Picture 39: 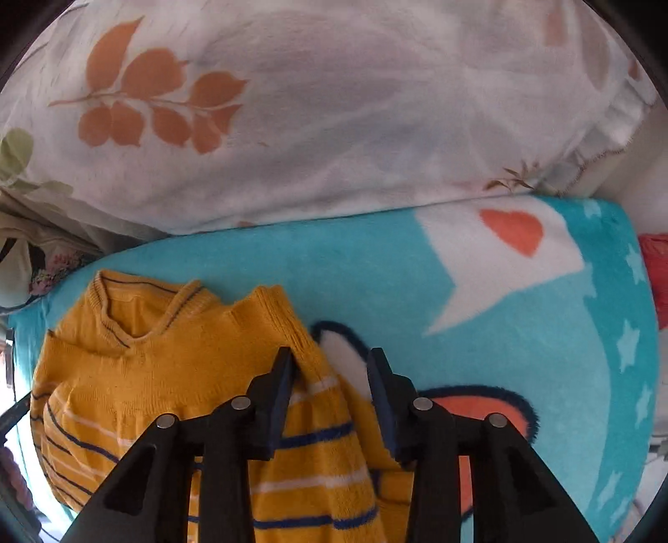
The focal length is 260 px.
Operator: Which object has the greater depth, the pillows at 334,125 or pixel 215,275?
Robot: Pixel 215,275.
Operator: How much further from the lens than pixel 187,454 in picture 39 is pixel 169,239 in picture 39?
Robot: Approximately 0.101 m.
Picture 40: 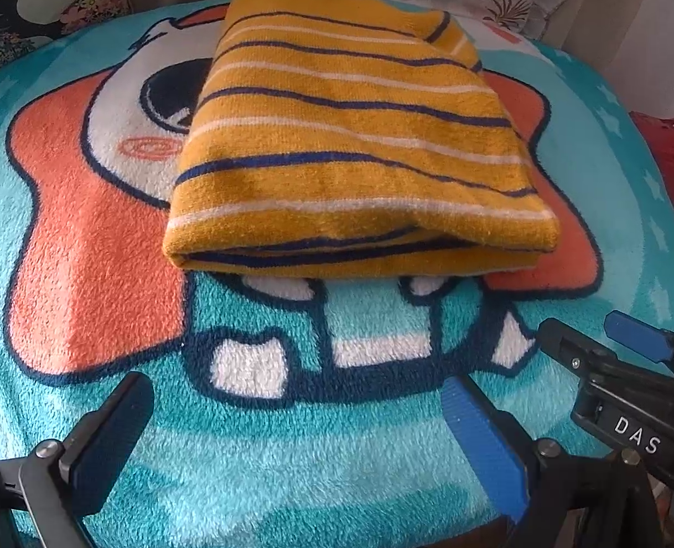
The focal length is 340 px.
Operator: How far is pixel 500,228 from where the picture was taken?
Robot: Approximately 0.141 m.
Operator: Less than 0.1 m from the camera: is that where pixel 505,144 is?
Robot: No.
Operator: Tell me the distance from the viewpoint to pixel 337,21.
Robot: Approximately 0.180 m.
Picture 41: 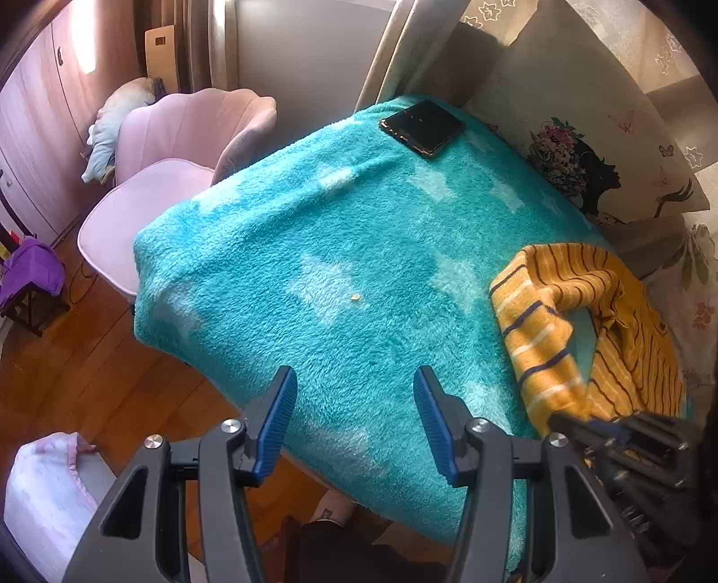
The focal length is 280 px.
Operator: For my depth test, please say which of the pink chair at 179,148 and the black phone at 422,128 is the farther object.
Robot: The pink chair.
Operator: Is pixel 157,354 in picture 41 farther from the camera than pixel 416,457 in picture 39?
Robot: Yes.
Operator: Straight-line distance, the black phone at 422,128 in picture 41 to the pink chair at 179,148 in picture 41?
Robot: Approximately 0.712 m.
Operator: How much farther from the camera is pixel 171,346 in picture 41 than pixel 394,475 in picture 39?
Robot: 0.084 m.
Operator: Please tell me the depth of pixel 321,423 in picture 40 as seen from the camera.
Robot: Approximately 0.152 m.
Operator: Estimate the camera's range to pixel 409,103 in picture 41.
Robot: Approximately 0.336 m.
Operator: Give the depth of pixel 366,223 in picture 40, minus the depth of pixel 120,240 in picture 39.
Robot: -0.026 m.
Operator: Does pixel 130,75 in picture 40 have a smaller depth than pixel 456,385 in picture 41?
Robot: No.
